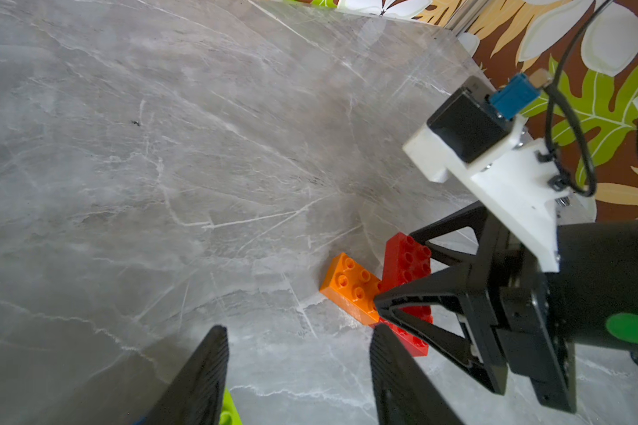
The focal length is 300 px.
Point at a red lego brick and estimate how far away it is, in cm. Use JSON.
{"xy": [407, 256], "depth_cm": 24.6}
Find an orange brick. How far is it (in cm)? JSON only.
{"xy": [349, 287], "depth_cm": 23.9}
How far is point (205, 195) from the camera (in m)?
0.248
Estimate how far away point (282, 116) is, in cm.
32.8
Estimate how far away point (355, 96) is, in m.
0.400
